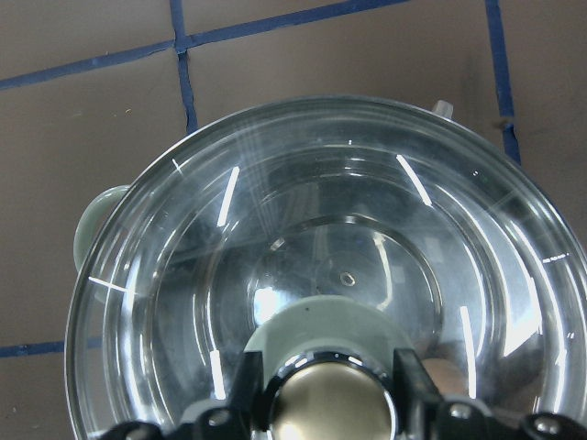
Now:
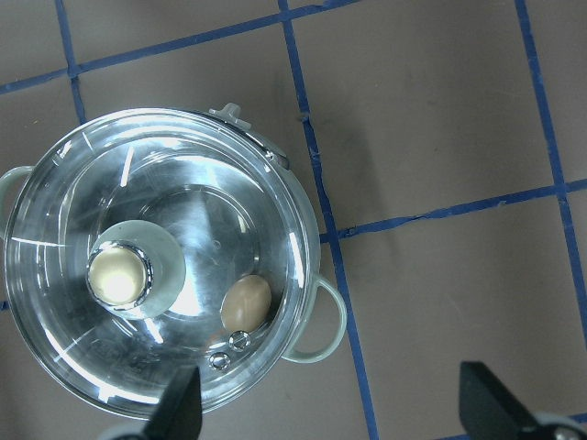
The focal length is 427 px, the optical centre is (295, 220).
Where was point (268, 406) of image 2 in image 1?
out of view
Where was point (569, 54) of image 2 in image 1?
out of view
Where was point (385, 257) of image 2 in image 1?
out of view
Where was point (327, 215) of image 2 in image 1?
hidden
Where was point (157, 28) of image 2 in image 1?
out of view
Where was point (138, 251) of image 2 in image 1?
[355, 364]
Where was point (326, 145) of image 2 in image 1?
[536, 165]
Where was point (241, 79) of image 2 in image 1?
[416, 64]
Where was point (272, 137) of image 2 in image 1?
hidden
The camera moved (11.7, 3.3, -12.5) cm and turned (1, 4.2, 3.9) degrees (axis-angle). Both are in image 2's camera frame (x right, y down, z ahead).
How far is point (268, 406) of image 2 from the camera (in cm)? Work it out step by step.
Same point in image 1: out of view, so can't triangulate
Depth ≈ 46.0 cm
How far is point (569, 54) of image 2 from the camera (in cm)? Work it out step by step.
Same point in image 1: out of view, so can't triangulate
Depth ≈ 42.7 cm
